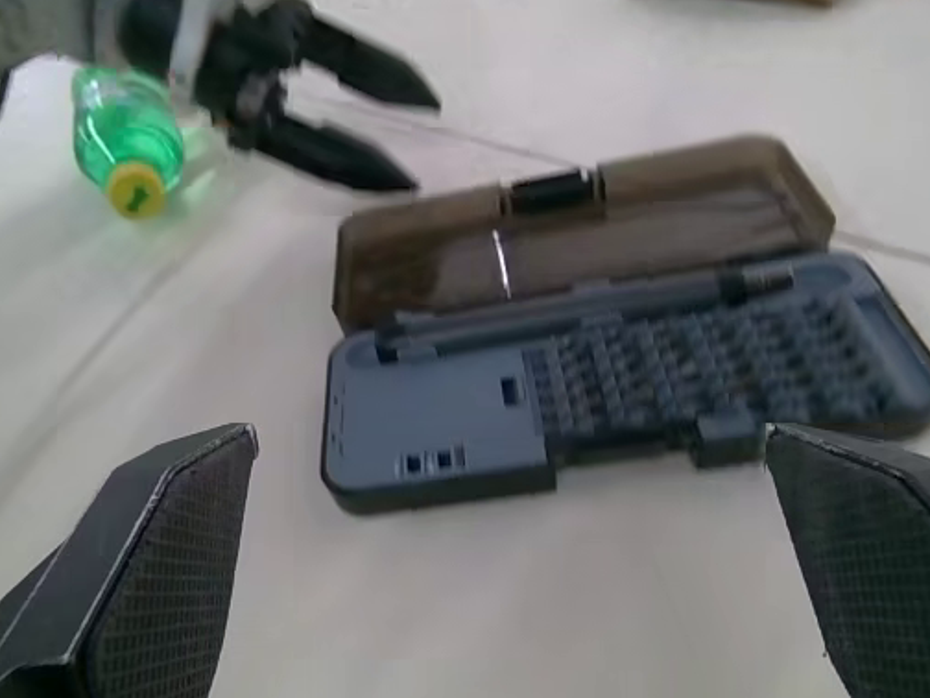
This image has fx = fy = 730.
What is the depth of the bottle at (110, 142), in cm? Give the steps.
Actual size ~ 6.2 cm
Opposite edges: (72, 142), (181, 142)
Size in the image = 181 - 72 = 109 px
Distance = focal length * actual size / size in the image = 730 * 6.2 / 109 = 41.5 cm
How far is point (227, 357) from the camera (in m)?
0.34
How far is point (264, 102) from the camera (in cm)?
32.7
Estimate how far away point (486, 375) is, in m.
0.28
